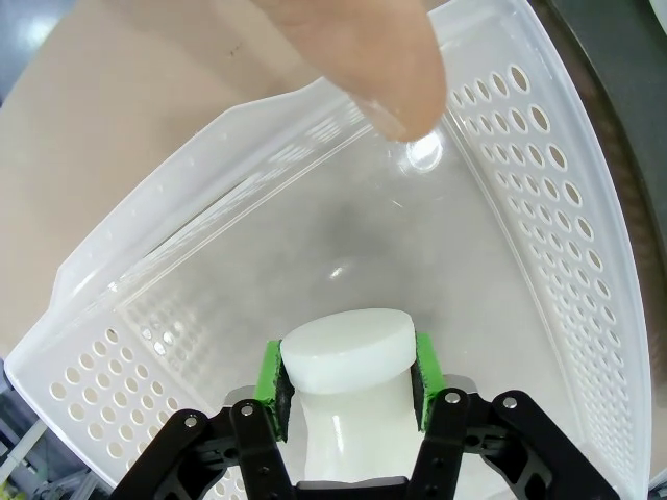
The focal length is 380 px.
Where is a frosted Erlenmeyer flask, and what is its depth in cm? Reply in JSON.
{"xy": [344, 406], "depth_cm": 12.5}
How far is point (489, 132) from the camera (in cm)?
12.5
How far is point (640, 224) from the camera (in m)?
0.151
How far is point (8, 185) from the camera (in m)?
0.152
